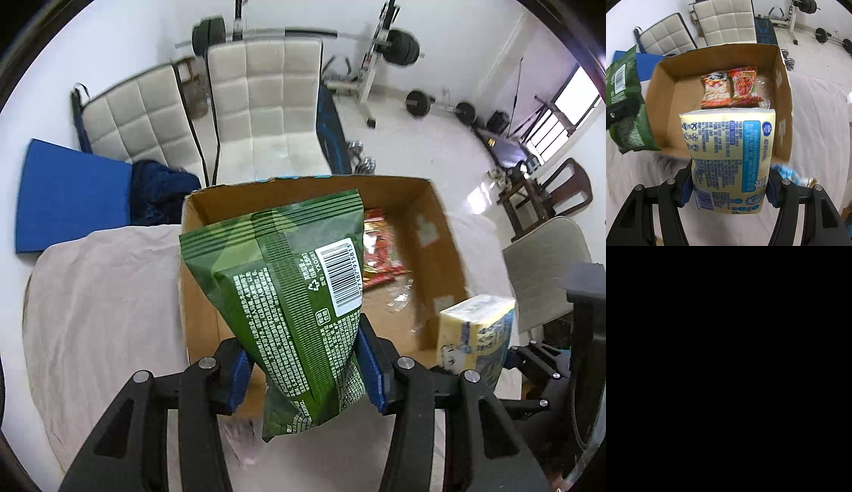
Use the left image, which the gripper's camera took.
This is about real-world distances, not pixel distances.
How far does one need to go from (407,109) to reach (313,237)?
8.130 ft

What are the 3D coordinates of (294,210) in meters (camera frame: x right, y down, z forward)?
(-0.007, -0.017, 0.085)

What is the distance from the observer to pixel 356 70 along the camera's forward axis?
1526mm

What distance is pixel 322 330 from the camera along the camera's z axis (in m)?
0.091

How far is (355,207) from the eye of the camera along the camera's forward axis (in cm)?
9.2

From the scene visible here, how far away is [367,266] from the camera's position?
0.317m

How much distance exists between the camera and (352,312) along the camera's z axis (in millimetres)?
96

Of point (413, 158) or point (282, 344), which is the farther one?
point (413, 158)

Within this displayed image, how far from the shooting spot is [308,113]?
2.744ft

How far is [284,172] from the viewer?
2.759 feet

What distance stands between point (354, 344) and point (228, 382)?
61mm

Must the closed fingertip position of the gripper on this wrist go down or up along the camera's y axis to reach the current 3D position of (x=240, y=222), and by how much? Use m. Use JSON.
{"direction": "up", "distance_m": 0.047}

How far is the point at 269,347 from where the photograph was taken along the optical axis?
8.6cm

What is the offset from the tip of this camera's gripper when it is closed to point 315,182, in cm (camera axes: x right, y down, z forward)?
(0.3, -12.4, 13.8)

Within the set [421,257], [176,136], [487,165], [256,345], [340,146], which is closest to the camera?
[256,345]

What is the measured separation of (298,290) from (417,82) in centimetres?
266.2

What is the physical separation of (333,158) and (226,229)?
51.64 inches

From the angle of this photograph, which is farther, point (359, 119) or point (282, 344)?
point (359, 119)

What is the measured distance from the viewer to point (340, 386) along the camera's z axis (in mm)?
106

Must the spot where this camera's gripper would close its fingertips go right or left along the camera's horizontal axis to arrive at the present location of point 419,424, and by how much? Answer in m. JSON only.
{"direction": "right", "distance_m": 0.030}

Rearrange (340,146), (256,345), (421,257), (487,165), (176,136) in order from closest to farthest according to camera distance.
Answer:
1. (256,345)
2. (421,257)
3. (176,136)
4. (340,146)
5. (487,165)

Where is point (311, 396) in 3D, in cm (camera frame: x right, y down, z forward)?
(-0.1, 7.0, 10.0)

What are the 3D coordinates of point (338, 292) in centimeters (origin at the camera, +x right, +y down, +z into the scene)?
(1.0, 1.4, 9.1)

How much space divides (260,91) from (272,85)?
56 millimetres

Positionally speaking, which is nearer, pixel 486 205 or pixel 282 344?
pixel 282 344

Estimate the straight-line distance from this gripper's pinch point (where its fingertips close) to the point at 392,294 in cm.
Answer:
24.8

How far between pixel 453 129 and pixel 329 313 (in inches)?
108.68
